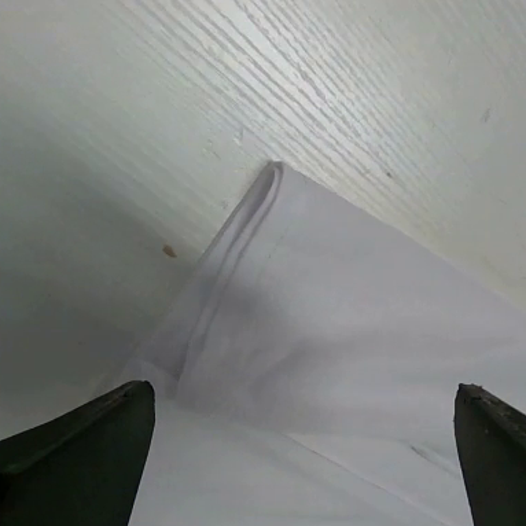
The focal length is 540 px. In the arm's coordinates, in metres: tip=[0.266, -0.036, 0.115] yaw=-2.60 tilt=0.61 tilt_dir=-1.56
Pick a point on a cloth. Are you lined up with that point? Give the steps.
Cloth: at (301, 497)
Spot straight below the gripper: (233, 294)
Error right in the image ≈ 0.031 m
Error up in the image ≈ -0.120 m
Image right, in the arm's axes = (cos(yaw), sin(yaw)) = (cos(-2.60), sin(-2.60)) = (-0.857, -0.516)
Image up, in the arm's axes = (-sin(yaw), cos(yaw)) = (0.516, -0.857)
Move = error right × image right + error up × image up = 0.031 × (-0.857, -0.516) + (-0.120) × (0.516, -0.857) = (-0.088, 0.087) m
New position = tip + move = (0.266, -0.036) + (-0.088, 0.087) = (0.178, 0.051) m
Distance to move = √((-0.088)² + 0.087²) = 0.124 m
Lined up (within 0.02 m)? 0.124 ≥ 0.02, so no
